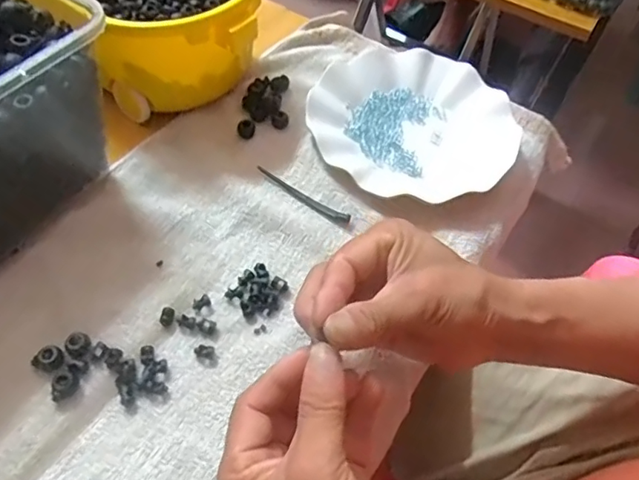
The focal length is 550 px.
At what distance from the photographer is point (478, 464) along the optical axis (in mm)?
415

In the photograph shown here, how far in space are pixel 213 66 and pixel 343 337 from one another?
28.0 centimetres

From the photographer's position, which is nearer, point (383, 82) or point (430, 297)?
point (430, 297)

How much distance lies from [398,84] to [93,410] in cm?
38.0

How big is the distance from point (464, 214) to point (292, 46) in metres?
0.257

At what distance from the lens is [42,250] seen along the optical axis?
1.314 feet

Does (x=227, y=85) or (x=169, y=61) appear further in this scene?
(x=227, y=85)

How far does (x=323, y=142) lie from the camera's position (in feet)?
1.519

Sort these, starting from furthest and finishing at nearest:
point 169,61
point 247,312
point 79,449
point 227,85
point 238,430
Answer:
point 227,85 > point 169,61 > point 247,312 > point 79,449 > point 238,430

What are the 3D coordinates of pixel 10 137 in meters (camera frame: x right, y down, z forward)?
(-0.188, -0.062, 0.333)

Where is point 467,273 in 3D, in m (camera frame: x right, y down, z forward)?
(0.084, 0.019, 0.309)

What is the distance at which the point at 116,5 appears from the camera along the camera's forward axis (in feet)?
1.559

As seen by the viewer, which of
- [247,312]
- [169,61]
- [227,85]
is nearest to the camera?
[247,312]

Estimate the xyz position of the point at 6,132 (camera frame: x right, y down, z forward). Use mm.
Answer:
(-189, -65, 330)

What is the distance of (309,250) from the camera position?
0.419 m

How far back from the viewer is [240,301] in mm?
388

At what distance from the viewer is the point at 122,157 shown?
0.456 metres

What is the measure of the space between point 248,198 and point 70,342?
166 mm

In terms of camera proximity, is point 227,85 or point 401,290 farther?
point 227,85

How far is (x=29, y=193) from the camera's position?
0.369m

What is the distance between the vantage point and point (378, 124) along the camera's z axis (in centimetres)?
49.7

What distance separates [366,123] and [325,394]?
0.294 m

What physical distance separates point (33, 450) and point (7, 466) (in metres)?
0.015
